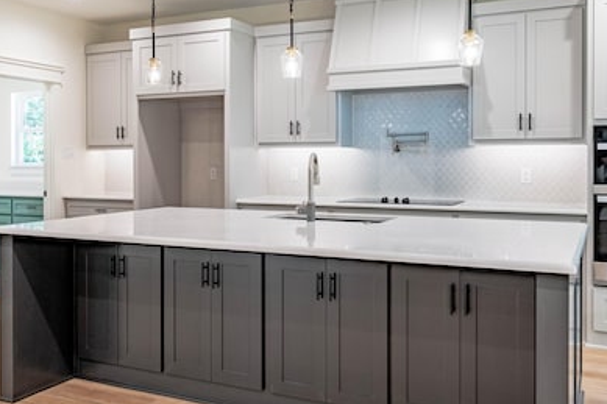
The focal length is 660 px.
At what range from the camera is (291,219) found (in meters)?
3.94

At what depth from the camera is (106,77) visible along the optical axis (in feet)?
21.5

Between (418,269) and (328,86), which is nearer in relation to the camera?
(418,269)

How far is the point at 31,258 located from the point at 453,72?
3.22m

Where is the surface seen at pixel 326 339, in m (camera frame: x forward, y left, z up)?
(3.08, -0.10, -0.63)

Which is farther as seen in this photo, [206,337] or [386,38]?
[386,38]

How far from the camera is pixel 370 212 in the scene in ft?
17.2

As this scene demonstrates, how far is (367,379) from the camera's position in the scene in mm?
3012

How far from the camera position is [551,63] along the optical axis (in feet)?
16.1

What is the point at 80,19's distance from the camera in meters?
6.60

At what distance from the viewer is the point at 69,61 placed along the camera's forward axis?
255 inches

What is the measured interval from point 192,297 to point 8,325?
100 centimetres

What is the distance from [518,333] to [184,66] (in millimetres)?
4039

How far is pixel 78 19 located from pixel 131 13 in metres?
0.63

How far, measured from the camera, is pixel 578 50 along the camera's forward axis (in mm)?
4825

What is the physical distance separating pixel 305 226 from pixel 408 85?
6.73 ft

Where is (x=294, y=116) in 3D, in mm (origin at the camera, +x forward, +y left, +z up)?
(5810, 86, 760)

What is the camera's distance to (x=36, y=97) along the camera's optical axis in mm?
7384

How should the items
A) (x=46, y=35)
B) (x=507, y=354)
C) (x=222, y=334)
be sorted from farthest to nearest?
(x=46, y=35)
(x=222, y=334)
(x=507, y=354)

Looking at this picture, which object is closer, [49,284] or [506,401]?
[506,401]

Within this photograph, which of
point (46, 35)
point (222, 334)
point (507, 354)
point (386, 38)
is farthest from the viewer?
point (46, 35)

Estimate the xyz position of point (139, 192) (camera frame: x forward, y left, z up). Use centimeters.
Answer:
(603, 152, 9)

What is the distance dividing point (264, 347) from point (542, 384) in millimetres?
1298
